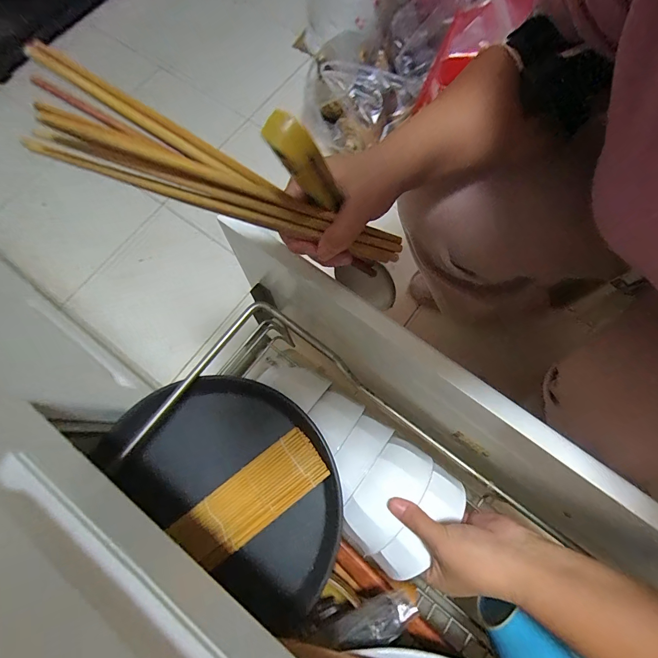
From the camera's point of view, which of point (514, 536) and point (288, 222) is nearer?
point (288, 222)

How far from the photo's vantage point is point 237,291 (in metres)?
0.749

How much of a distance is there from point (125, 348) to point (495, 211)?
2.313 ft

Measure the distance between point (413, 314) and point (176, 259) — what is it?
0.503 meters

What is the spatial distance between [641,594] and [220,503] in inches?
13.31

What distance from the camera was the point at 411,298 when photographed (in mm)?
723

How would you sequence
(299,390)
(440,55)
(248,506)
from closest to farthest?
(248,506) → (299,390) → (440,55)

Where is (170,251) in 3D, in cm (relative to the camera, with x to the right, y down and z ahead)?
(-33.0, -16.1, 74.6)

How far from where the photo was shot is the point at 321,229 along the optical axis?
9.89 inches

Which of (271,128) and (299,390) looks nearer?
(271,128)

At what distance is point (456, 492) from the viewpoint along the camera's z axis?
356 mm

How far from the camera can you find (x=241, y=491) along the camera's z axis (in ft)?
1.153

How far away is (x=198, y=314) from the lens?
75.8 centimetres

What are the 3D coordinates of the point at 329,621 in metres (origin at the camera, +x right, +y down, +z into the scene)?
(0.001, 0.289, 0.352)

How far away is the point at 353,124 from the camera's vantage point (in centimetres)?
72.0

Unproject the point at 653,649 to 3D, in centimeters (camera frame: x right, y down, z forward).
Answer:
(20.4, 20.1, 22.2)

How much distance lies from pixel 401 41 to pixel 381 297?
1.844ft

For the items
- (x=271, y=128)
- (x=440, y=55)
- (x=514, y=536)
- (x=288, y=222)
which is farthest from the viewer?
(x=440, y=55)

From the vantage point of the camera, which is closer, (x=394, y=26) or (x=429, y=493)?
(x=429, y=493)

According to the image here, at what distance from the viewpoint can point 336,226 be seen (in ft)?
0.806

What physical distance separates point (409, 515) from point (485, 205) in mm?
308

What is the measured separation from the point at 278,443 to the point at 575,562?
26.2 cm

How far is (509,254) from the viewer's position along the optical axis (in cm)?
39.7
